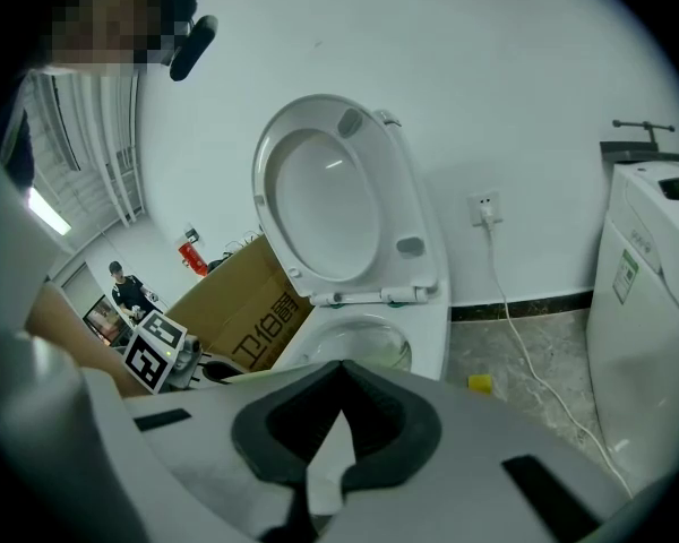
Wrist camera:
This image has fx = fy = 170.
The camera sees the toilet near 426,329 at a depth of 10.1 inches.
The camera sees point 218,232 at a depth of 41.9 inches.
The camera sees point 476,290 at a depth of 19.0 inches.
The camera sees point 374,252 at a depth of 10.9 inches.
